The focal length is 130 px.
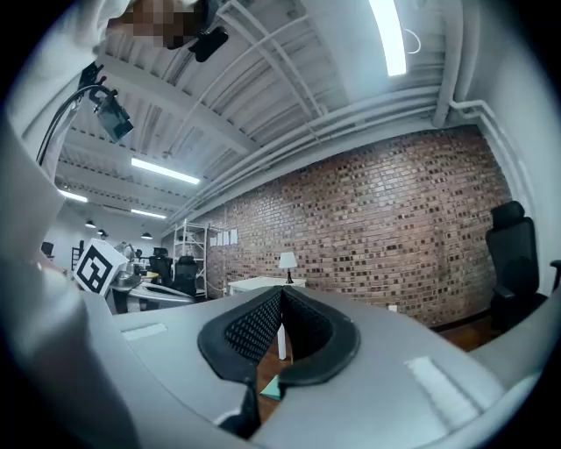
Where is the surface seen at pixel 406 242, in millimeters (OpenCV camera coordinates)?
(1267, 201, 1074)

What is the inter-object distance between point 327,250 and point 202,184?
3379 mm

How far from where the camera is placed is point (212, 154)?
220.1cm

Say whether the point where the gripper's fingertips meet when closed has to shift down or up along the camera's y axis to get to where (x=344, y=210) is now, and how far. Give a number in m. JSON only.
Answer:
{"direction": "up", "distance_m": 0.208}

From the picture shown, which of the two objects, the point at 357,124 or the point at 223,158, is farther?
the point at 223,158

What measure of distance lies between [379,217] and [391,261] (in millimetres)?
487

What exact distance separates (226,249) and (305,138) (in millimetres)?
2488

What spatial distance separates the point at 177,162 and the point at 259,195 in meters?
1.954

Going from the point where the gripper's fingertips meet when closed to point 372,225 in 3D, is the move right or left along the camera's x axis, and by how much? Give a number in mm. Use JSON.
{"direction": "right", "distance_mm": 982}

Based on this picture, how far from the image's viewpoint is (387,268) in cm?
114.2

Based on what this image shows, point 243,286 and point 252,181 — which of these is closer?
point 243,286

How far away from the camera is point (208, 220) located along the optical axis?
3.348 metres

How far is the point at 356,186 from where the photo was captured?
1463mm

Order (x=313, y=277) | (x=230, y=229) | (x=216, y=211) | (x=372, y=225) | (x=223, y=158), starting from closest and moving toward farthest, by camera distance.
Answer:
(x=372, y=225), (x=313, y=277), (x=223, y=158), (x=230, y=229), (x=216, y=211)

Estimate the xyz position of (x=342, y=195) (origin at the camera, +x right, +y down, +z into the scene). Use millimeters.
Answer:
(726, -334, 1543)

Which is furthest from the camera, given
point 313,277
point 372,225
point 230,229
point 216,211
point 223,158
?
point 216,211

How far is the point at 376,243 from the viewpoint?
1.250 m

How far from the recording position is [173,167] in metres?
2.289

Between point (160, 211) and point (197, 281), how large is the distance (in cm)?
356.6

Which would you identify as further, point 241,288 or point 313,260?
point 313,260

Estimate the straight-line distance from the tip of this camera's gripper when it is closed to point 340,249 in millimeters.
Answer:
1528

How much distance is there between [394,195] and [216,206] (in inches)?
139.74

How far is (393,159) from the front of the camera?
4.058ft

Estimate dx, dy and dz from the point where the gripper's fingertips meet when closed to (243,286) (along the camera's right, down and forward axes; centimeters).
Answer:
(-46.7, 69.3, 133.3)

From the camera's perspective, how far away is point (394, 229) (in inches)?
45.93

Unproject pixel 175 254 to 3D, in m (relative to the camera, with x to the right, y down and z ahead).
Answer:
(-3.670, 1.082, 3.728)

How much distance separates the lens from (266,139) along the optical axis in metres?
2.050
